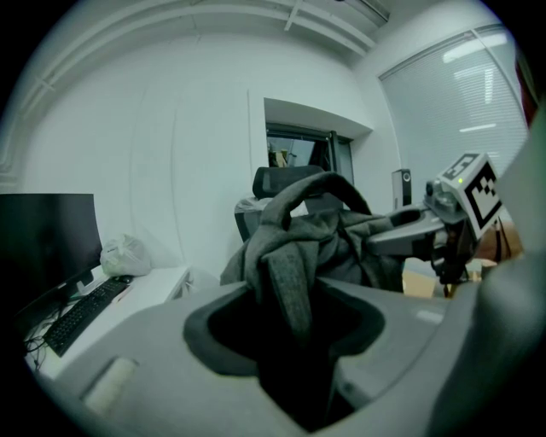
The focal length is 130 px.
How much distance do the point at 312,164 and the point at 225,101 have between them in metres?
1.005

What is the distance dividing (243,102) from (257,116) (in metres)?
0.135

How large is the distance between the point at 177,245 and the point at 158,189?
33.4 cm

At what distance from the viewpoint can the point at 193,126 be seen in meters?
0.577

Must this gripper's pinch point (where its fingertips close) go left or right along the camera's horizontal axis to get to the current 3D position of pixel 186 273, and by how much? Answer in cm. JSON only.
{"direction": "left", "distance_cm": 49.8}

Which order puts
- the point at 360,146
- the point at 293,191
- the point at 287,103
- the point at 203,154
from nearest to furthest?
the point at 293,191 < the point at 203,154 < the point at 287,103 < the point at 360,146

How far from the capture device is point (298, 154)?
1.194m

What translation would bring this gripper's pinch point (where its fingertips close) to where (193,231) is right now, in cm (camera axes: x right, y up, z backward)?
(-47.4, -2.7, -53.7)

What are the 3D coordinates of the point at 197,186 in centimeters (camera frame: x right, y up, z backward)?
(-43.0, 16.9, -63.0)

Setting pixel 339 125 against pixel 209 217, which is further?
pixel 339 125

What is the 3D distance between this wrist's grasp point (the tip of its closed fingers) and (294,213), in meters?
0.454

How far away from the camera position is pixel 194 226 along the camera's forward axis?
0.648 meters

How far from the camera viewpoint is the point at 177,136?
0.560 metres

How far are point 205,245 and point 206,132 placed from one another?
2.124ft

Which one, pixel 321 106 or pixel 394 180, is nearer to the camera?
pixel 394 180

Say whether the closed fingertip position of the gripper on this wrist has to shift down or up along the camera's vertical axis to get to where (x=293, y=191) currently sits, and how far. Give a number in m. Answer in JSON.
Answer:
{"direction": "up", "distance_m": 0.077}

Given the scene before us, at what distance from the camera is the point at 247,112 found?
2.122 feet

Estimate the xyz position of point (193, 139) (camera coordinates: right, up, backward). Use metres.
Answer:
(-0.470, 0.441, -0.589)

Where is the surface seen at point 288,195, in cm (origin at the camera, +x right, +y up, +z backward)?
(1.1, 1.9, -11.3)

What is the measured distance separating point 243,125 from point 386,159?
1268mm

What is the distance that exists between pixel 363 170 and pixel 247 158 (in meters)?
1.257

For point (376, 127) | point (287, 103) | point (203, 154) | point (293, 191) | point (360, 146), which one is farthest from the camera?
point (360, 146)

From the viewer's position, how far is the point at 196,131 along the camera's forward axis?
587mm

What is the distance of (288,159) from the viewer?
1168 mm

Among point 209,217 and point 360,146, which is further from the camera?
point 360,146

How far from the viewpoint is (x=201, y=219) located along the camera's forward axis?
65.5 centimetres

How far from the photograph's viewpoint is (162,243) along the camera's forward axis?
598 mm
